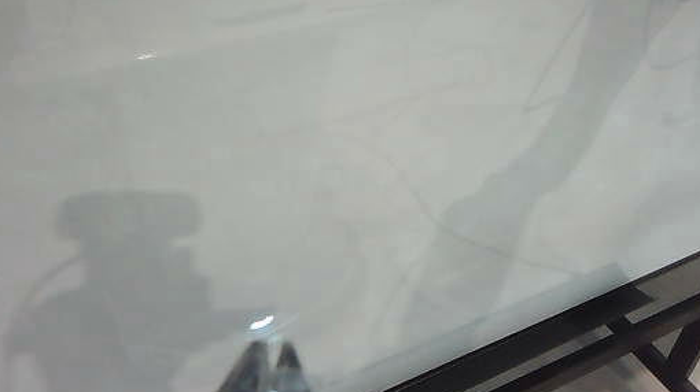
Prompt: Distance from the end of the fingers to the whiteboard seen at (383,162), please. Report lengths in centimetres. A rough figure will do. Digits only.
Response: 38

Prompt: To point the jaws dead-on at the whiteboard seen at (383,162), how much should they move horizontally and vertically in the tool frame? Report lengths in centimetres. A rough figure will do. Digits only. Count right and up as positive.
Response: [4, -18]

